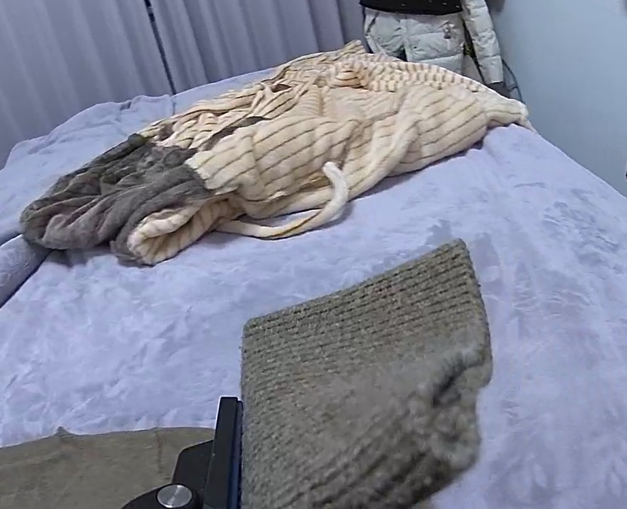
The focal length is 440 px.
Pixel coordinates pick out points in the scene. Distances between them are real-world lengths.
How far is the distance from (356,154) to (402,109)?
130mm

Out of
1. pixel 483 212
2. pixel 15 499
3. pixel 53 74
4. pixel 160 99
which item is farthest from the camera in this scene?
pixel 53 74

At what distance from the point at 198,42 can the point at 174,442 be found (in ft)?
5.191

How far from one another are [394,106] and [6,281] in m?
0.693

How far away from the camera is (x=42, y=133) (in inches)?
59.17

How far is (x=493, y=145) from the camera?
64.9cm

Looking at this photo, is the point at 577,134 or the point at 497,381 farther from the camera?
the point at 577,134

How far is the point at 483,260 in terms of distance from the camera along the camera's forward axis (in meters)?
0.453

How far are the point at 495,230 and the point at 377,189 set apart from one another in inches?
7.61

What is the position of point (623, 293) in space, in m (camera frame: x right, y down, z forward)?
(0.326, 0.029, 0.369)

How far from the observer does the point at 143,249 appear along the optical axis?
1.773 feet

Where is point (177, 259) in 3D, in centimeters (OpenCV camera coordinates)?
(-17.9, 0.5, 55.5)

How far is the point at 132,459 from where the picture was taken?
0.321m

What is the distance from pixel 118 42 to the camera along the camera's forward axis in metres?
1.420

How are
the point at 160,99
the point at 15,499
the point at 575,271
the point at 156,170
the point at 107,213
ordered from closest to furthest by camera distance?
the point at 15,499 < the point at 575,271 < the point at 107,213 < the point at 156,170 < the point at 160,99

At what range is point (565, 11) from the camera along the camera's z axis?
1.144 m

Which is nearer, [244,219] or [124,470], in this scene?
[124,470]

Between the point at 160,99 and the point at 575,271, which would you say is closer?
the point at 575,271

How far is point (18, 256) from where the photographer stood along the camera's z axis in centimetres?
59.8

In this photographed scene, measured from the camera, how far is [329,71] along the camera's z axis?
38.12 inches

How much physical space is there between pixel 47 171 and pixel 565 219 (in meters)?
1.091

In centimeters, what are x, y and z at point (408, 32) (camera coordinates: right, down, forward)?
(39.3, -86.0, 151.2)

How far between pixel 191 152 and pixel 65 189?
24.1 centimetres
